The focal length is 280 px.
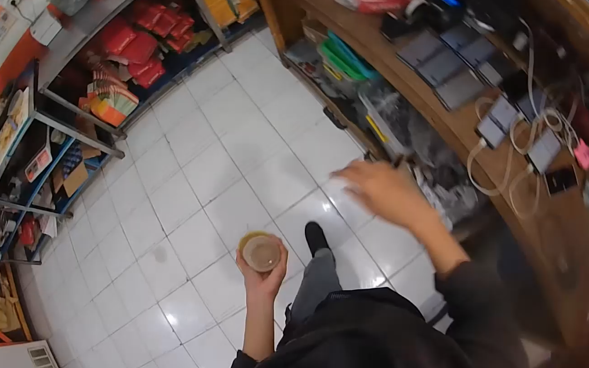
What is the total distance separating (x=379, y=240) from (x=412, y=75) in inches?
36.99

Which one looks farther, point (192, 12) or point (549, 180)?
point (192, 12)

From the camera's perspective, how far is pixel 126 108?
163.2 centimetres

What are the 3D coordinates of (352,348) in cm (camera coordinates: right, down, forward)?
(4.9, 13.8, 20.2)

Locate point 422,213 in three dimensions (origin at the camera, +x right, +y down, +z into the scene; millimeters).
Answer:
(174, 39, 350)

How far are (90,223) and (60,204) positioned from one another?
13.34 inches

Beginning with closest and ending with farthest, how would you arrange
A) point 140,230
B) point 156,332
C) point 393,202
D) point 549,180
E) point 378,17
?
point 393,202 → point 549,180 → point 378,17 → point 156,332 → point 140,230

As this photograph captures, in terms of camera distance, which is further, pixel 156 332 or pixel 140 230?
pixel 140 230

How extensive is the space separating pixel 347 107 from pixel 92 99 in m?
1.74

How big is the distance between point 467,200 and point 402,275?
1.878ft

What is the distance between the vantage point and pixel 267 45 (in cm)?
179.4

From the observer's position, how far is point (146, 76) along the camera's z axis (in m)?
1.63

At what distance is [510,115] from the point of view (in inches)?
24.38

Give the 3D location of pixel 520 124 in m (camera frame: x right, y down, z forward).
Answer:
(0.670, -0.180, 0.612)

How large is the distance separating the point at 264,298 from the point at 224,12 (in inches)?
72.08

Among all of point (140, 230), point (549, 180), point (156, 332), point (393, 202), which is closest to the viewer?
point (393, 202)

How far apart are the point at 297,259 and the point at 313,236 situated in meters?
0.15

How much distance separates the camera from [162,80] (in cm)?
180.0

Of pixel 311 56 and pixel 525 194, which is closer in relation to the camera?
pixel 525 194

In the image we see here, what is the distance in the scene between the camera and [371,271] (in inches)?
53.37

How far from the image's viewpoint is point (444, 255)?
1.128ft

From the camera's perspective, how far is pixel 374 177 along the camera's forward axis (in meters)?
0.36

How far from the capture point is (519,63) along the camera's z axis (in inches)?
25.76
